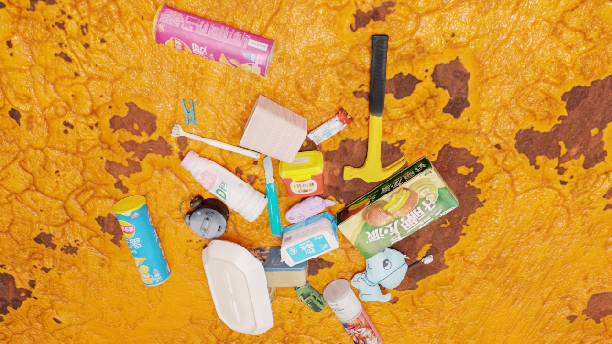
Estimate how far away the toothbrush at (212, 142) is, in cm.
92.0
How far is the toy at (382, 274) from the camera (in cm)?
103.4
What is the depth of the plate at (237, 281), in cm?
98.1
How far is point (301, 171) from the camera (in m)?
0.875
